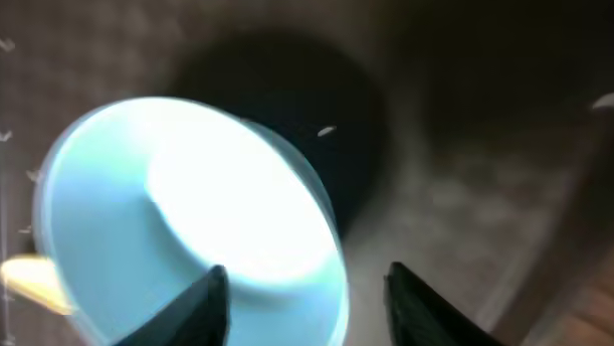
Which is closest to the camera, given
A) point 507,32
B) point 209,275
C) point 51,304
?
point 209,275

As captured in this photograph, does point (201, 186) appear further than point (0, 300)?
No

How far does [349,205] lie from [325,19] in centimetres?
8.0

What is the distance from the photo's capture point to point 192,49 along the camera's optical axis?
14.7cm

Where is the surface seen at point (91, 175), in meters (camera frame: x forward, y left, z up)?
(0.131, 0.088, -0.001)

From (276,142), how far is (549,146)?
10.7 cm

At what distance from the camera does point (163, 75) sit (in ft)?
0.505

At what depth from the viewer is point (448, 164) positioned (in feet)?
0.443

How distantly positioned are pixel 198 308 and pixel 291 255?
0.263 ft

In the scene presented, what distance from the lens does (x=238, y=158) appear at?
14.5cm

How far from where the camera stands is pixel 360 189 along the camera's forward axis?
0.146 meters

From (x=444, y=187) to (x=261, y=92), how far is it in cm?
8.9

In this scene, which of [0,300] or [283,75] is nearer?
[283,75]

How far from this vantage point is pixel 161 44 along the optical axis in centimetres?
15.0

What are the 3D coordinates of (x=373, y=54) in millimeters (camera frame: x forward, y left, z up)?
(131, -26, 47)

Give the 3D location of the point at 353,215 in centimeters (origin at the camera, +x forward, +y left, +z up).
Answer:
(15.0, -2.1, -2.0)

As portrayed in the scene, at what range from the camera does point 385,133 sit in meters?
0.137

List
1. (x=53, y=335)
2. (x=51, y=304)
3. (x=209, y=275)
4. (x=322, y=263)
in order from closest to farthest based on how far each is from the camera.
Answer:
(x=209, y=275)
(x=322, y=263)
(x=51, y=304)
(x=53, y=335)

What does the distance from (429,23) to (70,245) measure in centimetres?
16.9

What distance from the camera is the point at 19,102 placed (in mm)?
179

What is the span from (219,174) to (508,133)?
122mm

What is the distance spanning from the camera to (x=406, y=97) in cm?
13.2

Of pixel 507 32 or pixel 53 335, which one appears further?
pixel 53 335
